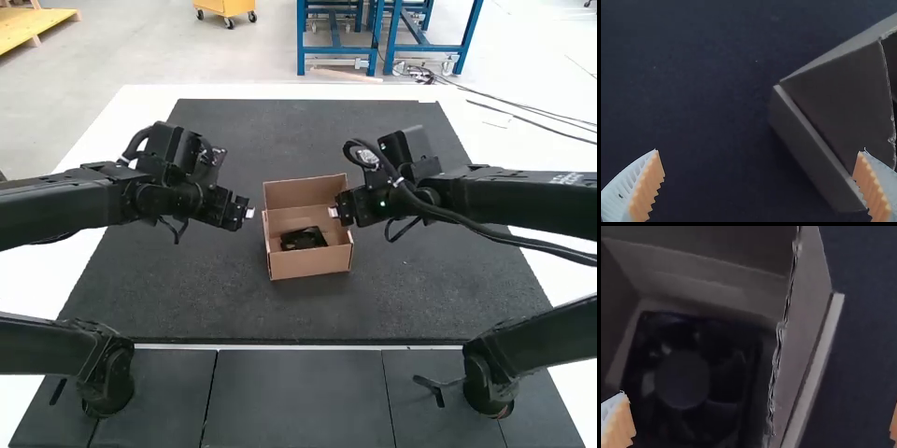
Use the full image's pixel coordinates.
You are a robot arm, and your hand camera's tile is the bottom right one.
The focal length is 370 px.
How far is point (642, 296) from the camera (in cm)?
30.8
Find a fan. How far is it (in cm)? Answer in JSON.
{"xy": [697, 382], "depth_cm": 25.4}
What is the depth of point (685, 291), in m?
0.283
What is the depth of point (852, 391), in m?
0.269
